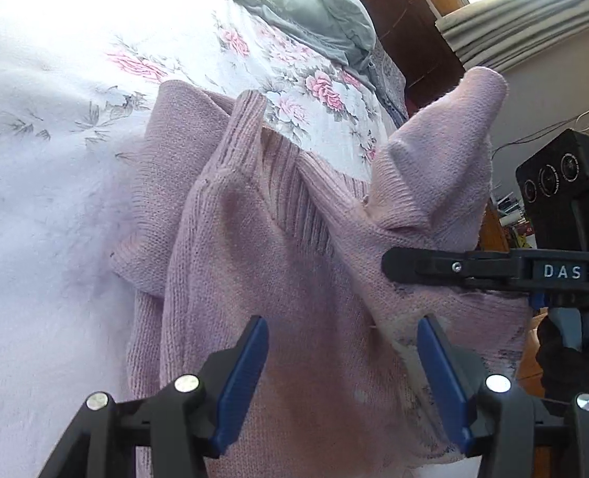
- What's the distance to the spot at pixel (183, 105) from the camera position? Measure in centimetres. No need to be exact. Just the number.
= 19
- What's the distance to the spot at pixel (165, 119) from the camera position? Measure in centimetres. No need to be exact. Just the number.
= 18
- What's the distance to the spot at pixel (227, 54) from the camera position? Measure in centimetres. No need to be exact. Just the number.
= 62
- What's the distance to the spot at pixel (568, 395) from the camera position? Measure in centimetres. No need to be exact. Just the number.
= 13
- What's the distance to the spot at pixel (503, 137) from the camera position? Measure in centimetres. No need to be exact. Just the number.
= 188
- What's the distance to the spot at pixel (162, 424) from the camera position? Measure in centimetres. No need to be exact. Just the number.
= 7
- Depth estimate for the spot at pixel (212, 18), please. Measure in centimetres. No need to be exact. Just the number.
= 60
